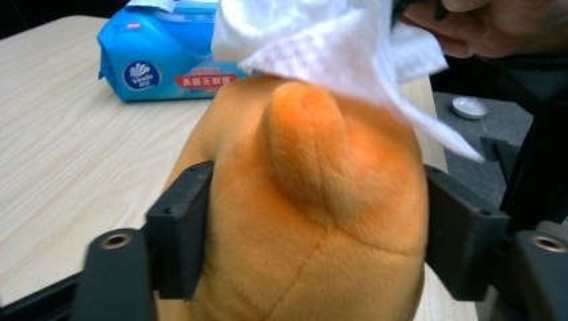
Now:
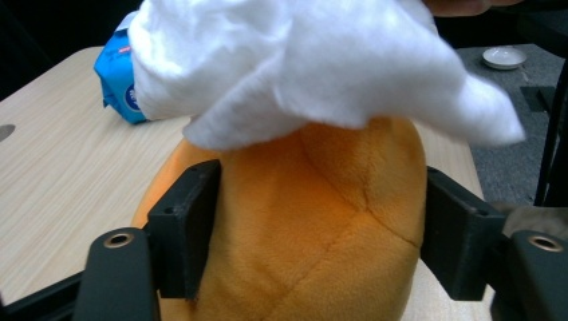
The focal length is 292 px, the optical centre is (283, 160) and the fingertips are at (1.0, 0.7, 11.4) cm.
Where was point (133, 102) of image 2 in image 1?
[131, 80]
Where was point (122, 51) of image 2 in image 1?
[131, 26]
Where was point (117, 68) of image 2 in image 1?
[122, 42]
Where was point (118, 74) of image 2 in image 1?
[122, 48]
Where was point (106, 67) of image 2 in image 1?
[111, 39]
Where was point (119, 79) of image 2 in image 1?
[122, 53]
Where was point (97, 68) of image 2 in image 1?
[100, 38]
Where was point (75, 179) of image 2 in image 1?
[54, 147]
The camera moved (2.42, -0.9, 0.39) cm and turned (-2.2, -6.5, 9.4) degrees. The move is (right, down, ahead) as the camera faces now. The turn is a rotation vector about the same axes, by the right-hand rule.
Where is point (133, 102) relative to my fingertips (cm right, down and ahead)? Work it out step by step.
Same point in image 1: (131, 80)
Lens distortion: small
Without the rotation = (131, 80) rotated by (2.2, 6.5, -9.4) degrees = (158, 95)
Shift in x = 158 − 133 = 25 px
Pixels from centre = 158 − 283 = -125 px
Depth = (focal length × move right − pixels from centre × move ahead) / shift = (292 × 2.42 − (-125) × 0.39) / 25 = (706.64 − (-48.75)) / 25 = 755.39 / 25 = 30.2 cm
Right of the camera ≈ -15.7 cm
Down from the camera ≈ -6.1 cm
Offset = (right, down, depth) − fingertips = (-15.7, -6.1, 30.2) − (1.0, 0.7, 11.4) = (-16.7, -6.8, 18.8) cm
Between the fingers? no
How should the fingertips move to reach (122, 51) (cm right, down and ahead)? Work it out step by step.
Same point in image 1: (131, 26)
Lens distortion: small
Without the rotation = (131, 26) rotated by (2.2, 6.5, -9.4) degrees = (149, 43)
Shift in x = 149 − 122 = 27 px
Pixels from centre = 149 − 283 = -134 px
Depth = (focal length × move right − pixels from centre × move ahead) / shift = (292 × 2.42 − (-134) × 0.39) / 27 = (706.64 − (-52.26)) / 27 = 758.9 / 27 = 28.1 cm
Right of the camera ≈ -15.7 cm
Down from the camera ≈ -10.7 cm
Offset = (right, down, depth) − fingertips = (-15.7, -10.7, 28.1) − (1.0, 0.7, 11.4) = (-16.7, -11.4, 16.7) cm
Between the fingers? no
